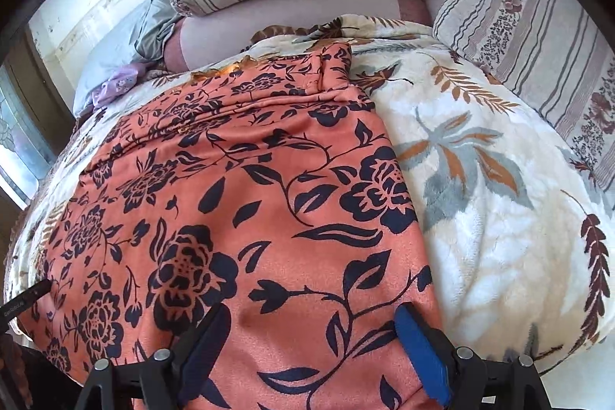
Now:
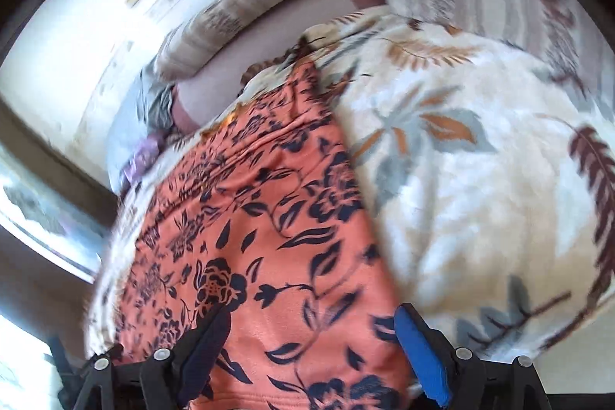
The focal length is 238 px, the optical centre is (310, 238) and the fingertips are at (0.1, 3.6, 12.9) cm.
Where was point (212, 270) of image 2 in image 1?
[188, 241]
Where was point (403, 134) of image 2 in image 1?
[454, 157]
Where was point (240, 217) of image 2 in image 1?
[240, 179]
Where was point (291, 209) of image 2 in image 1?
[315, 191]
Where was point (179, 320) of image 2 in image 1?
[120, 296]
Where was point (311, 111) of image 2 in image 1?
[348, 91]
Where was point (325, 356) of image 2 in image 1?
[351, 388]
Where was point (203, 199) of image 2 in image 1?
[184, 143]
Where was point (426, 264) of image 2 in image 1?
[472, 299]
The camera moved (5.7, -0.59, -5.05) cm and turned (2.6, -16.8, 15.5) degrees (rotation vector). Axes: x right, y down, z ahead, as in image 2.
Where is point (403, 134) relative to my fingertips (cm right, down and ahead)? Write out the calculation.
Same point in image 1: (454, 157)
Lens distortion: too large to triangulate
Estimated depth ≈ 17.2 cm
Right of the camera ≈ 7.7 cm
Down from the camera ≈ -8.5 cm
Offset = (right, down, depth) − fingertips = (7.7, -8.5, 17.2) − (0.1, 3.6, 12.9) = (7.6, -12.1, 4.3) cm
Is that point where the fingertips would close? no
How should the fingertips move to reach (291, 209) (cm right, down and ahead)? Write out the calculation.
Same point in image 1: (315, 191)
Lens distortion: small
Without the rotation = (315, 191) rotated by (-2.6, 16.8, -15.5) degrees = (374, 191)
Parallax in x = 374 − 291 = 83 px
Pixels from centre = 374 − 310 = 64 px
Depth = (focal length × move right − pixels from centre × move ahead) ÷ parallax = (238 × 5.7 − 64 × (-5.05)) ÷ 83 = (1356.6 − (-323.2)) ÷ 83 = 1679.8 ÷ 83 = 20.2 cm
Right of the camera = (x − centre x) × depth ÷ focal length = (291 − 310) × 20.2 ÷ 238 = -1.6 cm
Down from the camera = (y − centre y) × depth ÷ focal length = (209 − 238) × 20.2 ÷ 238 = -2.5 cm
Offset = (right, down, depth) − fingertips = (-1.6, -2.5, 20.2) − (0.1, 3.6, 12.9) = (-1.7, -6.1, 7.3) cm
Is that point where the fingertips would close? no
